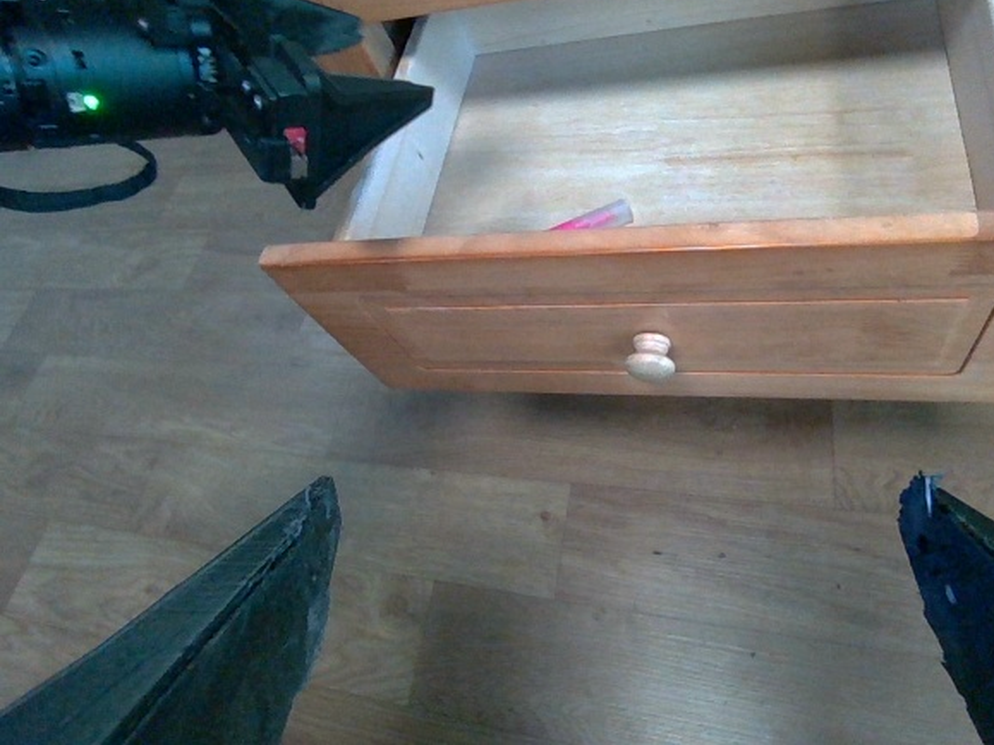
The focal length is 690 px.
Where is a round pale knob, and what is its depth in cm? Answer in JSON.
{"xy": [649, 366], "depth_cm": 33.5}
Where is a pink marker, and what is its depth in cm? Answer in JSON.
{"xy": [615, 213], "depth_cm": 42.3}
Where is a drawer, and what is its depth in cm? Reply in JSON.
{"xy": [818, 131], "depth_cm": 42.2}
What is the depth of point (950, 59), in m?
0.415
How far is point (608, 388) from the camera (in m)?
0.402
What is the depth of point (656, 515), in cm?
63.0
